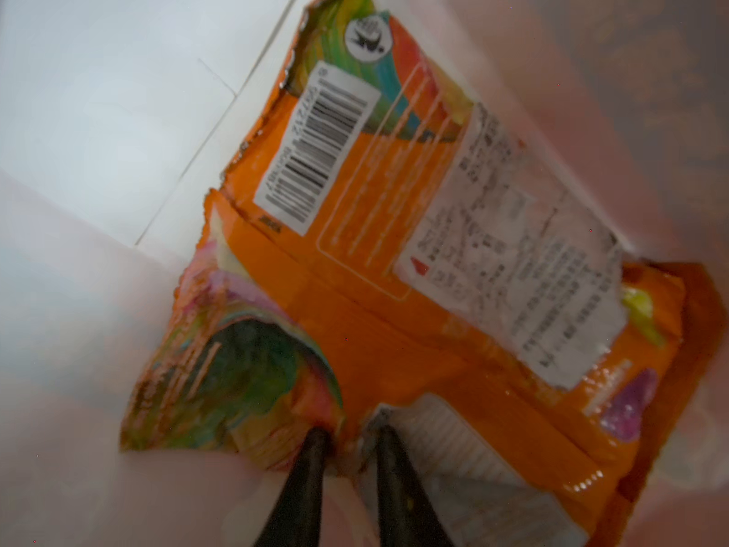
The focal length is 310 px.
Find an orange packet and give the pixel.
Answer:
(387, 265)

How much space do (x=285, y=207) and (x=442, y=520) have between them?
103 millimetres

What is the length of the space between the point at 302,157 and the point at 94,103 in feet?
0.19

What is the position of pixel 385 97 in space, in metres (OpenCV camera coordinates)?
(0.005, -0.043, 0.080)

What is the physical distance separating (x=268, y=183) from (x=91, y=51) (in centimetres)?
5.2

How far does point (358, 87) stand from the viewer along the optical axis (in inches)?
3.10

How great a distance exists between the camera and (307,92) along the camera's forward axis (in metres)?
0.08

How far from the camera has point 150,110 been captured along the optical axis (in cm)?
8.3

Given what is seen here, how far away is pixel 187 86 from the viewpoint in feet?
0.27

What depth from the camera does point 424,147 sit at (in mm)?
83

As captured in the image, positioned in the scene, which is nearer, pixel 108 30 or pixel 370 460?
pixel 108 30

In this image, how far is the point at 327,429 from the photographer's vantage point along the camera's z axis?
0.354ft

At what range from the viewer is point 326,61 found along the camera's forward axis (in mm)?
76

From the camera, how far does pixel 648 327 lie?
4.09 inches

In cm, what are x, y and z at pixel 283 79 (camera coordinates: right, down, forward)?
(-2.2, -4.8, 8.0)

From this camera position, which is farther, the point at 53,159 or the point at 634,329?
the point at 634,329

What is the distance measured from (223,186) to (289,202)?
0.02 m

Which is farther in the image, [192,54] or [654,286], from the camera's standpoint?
[654,286]
